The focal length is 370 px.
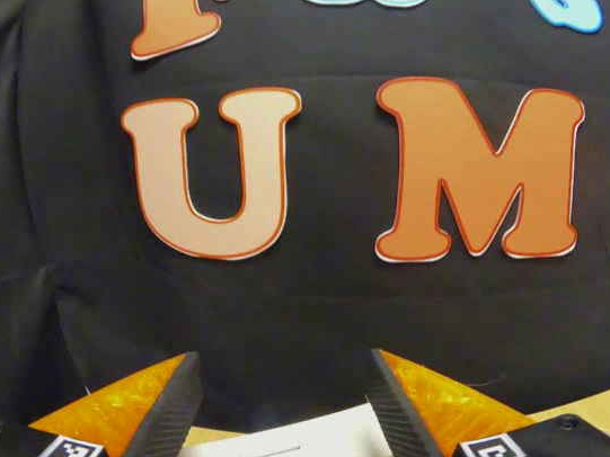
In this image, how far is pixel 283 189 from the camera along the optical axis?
0.550 m

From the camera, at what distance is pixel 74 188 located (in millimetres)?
610

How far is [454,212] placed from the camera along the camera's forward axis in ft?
1.710

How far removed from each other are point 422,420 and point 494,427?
0.023 meters

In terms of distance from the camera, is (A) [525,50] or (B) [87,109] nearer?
(A) [525,50]

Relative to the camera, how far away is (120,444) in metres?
0.074

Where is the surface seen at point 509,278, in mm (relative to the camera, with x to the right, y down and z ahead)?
(346, 100, 537)

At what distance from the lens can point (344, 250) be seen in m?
0.561

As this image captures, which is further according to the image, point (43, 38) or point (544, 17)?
point (43, 38)

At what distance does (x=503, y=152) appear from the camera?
1.605 ft

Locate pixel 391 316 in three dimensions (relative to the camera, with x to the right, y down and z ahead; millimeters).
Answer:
(147, 169, 578)

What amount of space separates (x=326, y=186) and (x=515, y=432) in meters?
0.490

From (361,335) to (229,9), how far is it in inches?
26.57

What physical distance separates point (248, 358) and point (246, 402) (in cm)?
14.5

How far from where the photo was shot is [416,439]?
85 mm

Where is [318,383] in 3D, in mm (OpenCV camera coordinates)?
(30, 340, 637)

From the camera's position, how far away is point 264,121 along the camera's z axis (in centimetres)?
52.6

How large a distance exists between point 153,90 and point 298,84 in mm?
255

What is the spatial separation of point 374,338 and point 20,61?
96.7cm

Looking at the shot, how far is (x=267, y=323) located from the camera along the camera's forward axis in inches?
24.30

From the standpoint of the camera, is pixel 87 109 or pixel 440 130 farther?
pixel 87 109
